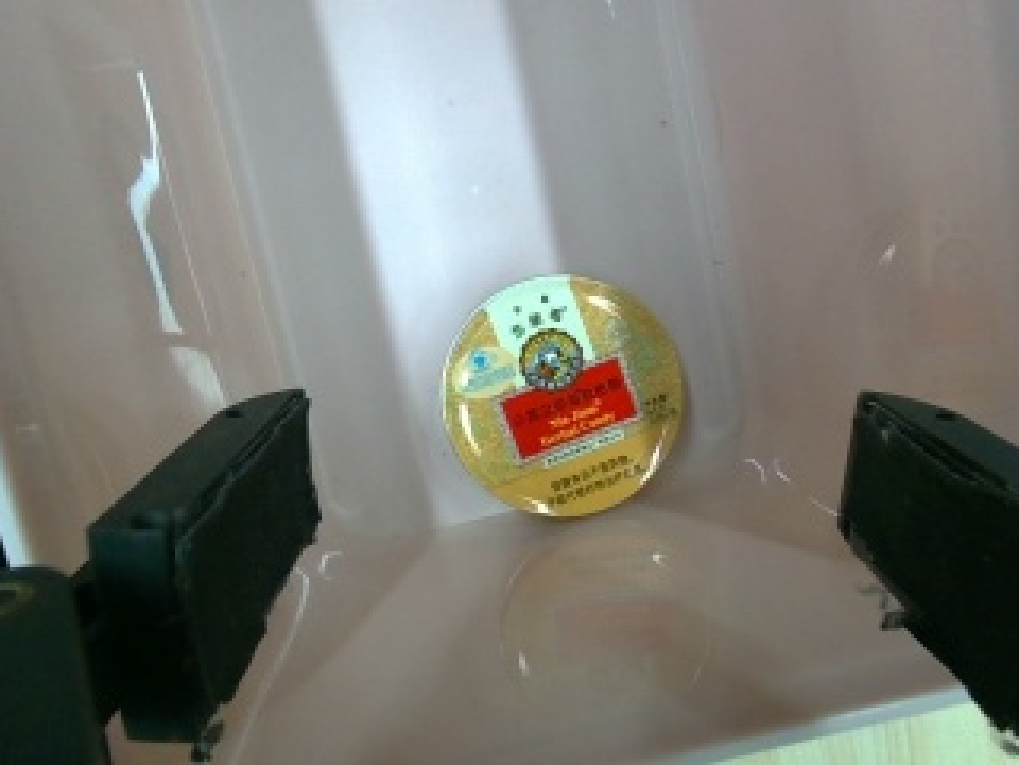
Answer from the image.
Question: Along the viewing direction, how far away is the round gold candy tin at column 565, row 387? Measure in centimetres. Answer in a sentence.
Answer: From where the picture was taken, the round gold candy tin at column 565, row 387 is about 19.7 centimetres away.

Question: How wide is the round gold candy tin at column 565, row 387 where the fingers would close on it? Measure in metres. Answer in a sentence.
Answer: In reality, the round gold candy tin at column 565, row 387 is 0.069 metres wide.

